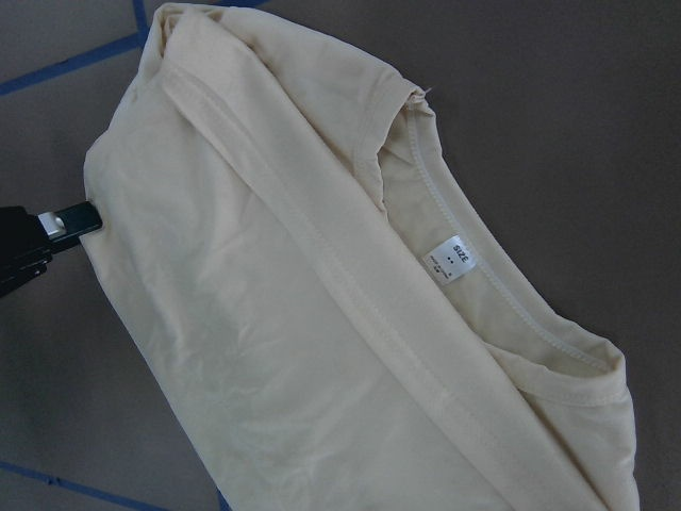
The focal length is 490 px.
If I'm looking through this camera, how far away is the point at 421,454 (inches)?
Answer: 12 inches
Please report the distance between the lens and the point at 593,106. Give it in inches.
Answer: 9 inches
Give the 3D distance separating the point at 421,454 and the point at 593,106. Give it in inches.
Answer: 8 inches
Which one is deeper in the image, the point at 27,440 or the point at 455,19?
Answer: the point at 27,440
depth of the point at 303,273
Give it in inches.
Answer: 13 inches
